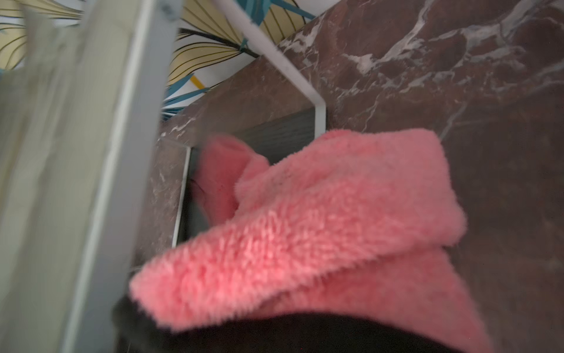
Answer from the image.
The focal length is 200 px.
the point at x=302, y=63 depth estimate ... 26.4 cm
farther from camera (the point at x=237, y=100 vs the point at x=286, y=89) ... the point at x=237, y=100
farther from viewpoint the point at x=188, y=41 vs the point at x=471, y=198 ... the point at x=188, y=41
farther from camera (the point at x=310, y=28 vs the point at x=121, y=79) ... the point at x=310, y=28
